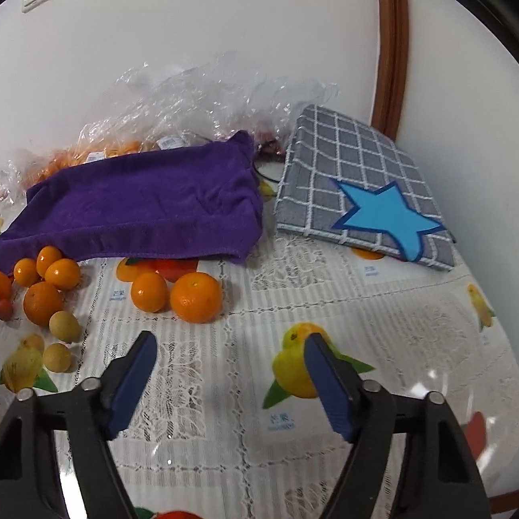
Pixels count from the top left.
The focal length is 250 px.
If a robot used the pale round fruit at x=57, y=355's position as its estimate of where the blue star is, which way would that estimate be off in the image, right or left?
=> Left.
A robot reported the blue star as the more distant object compared with the pale round fruit at x=57, y=355. Was that report accurate?
=> Yes.
After turning the printed photo 360 degrees, which side of the blue star is the orange at x=197, y=294 on, right or left?
=> Left.
Scanning the photo from the right edge inward, does the orange at x=197, y=294 show up earlier than the pale round fruit at x=57, y=355?
=> Yes.
Suppose one were moved onto the camera's line of sight to the other, both keeping their distances. Which of the blue star or the pale round fruit at x=57, y=355 would do the blocking?
=> The pale round fruit.
If a waterline drawn on the image rose steadily from its bottom edge, which of the blue star or the pale round fruit at x=57, y=355 would it reach last?
=> The blue star.
